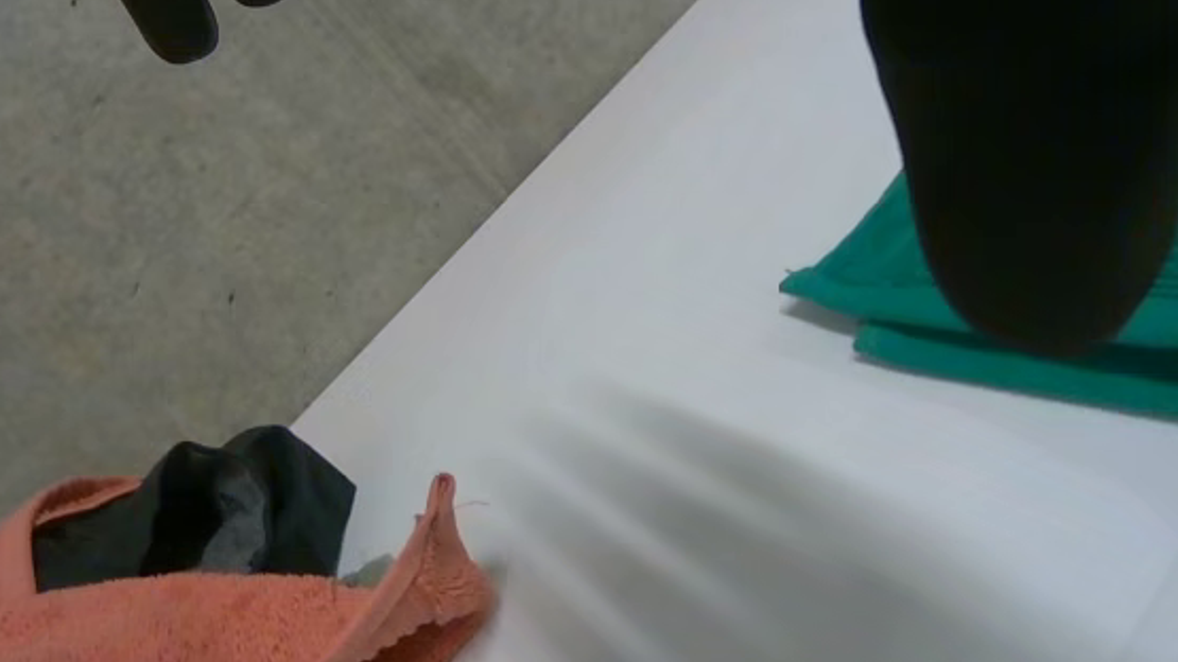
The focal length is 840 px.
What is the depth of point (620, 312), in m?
0.394
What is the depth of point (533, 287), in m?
0.496
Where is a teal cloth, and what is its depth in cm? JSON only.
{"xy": [873, 279], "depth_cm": 27.9}
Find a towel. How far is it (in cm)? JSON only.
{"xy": [226, 660], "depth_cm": 26.9}
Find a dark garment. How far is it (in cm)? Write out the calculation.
Location: (260, 503)
Edge pixels: (87, 512), (352, 498)
Span in the image = √((352 − 87)² + (512 − 498)²) = 265 px
Physical span ≈ 12.4 cm
Depth = focal length × physical span ÷ span in the image = 840 × 12.4 ÷ 265 = 39.3 cm
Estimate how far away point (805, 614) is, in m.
0.211
